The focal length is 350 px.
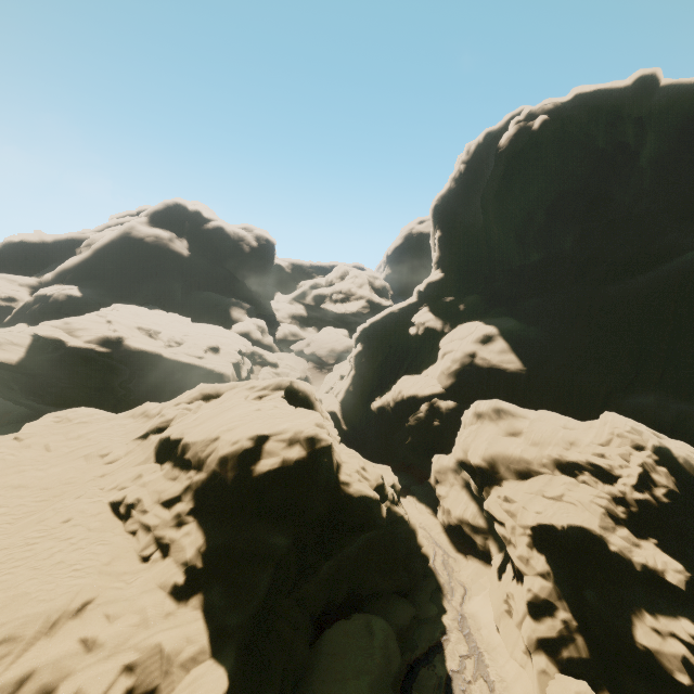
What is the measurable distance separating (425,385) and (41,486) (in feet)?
99.4

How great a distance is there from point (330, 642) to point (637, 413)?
27.0 m

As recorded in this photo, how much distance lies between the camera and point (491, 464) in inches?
859

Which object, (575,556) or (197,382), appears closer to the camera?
(575,556)

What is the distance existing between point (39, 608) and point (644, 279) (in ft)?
149

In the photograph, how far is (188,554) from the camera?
38.1 feet

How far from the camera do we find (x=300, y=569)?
13609mm

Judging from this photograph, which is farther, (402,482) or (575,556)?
(402,482)

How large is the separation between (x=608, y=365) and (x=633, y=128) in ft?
83.7

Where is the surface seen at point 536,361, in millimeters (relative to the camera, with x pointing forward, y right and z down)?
(32281, 17603, 1362)

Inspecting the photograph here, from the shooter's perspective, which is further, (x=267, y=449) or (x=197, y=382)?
(x=197, y=382)

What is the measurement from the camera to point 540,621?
15.7 meters

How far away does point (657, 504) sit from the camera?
57.0 ft

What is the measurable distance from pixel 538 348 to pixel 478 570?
65.5ft

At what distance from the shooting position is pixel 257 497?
41.1ft

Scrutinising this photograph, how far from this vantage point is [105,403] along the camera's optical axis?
1794 inches

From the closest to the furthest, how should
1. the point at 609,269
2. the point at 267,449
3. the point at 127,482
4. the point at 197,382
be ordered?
the point at 267,449
the point at 127,482
the point at 609,269
the point at 197,382

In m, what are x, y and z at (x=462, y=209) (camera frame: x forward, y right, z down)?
(44.25, 14.73, -17.49)

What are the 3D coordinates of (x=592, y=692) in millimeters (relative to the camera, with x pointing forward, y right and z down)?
(13641, 9655, 13577)

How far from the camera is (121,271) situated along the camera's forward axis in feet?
241

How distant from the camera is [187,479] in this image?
544 inches

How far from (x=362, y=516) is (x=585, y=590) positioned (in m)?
11.8

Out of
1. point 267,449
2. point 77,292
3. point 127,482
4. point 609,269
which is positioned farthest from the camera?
point 77,292
